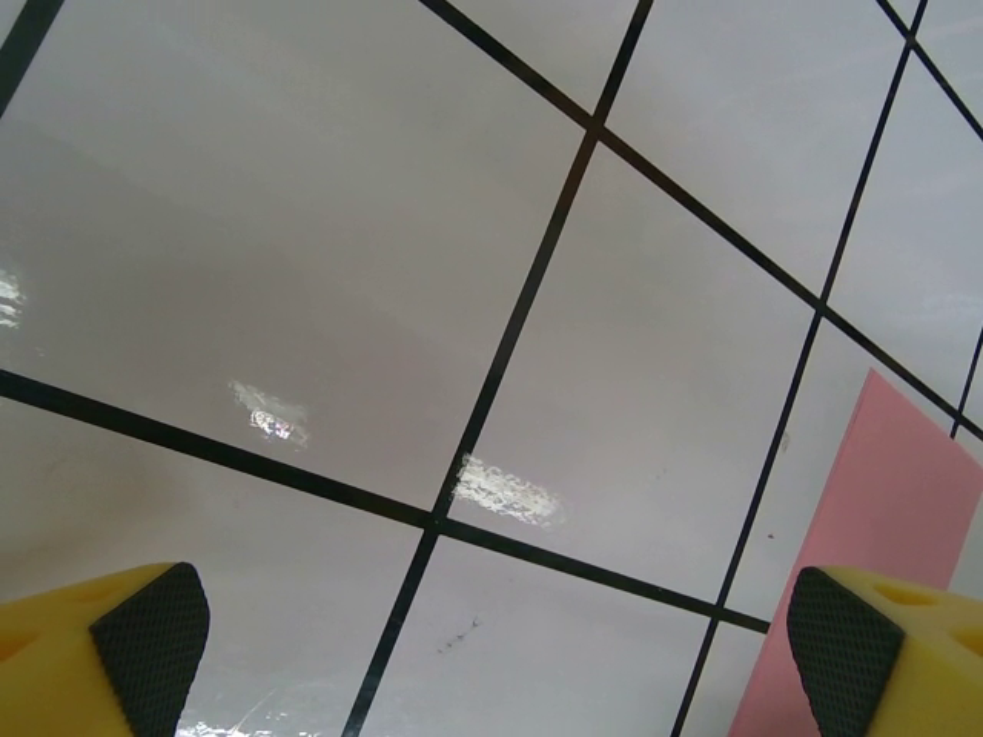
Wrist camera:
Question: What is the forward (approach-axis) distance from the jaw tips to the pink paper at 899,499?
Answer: 110mm.

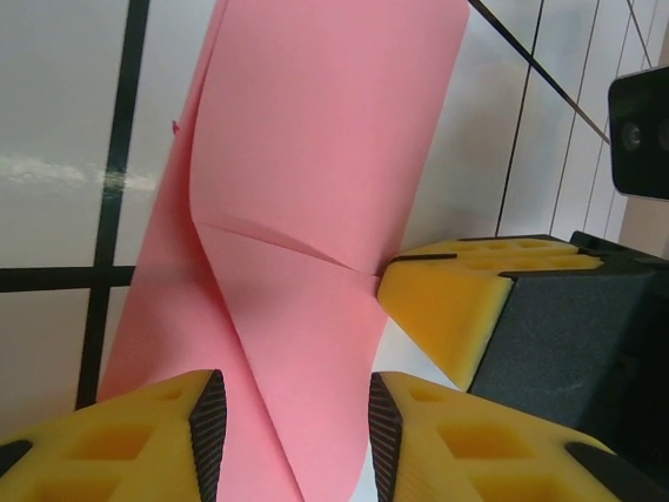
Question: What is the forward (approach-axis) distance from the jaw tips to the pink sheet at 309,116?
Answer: 49mm.

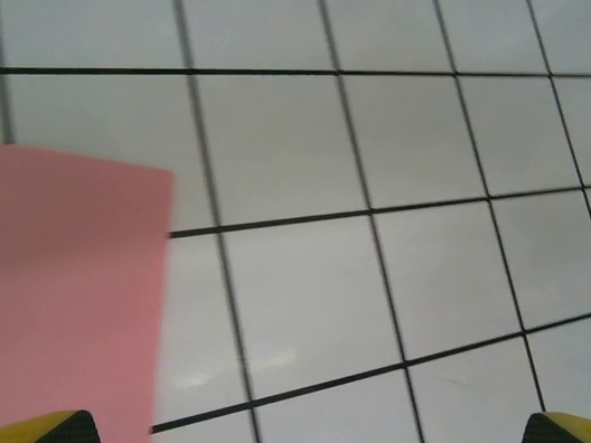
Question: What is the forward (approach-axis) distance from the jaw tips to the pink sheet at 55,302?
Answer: 121mm.

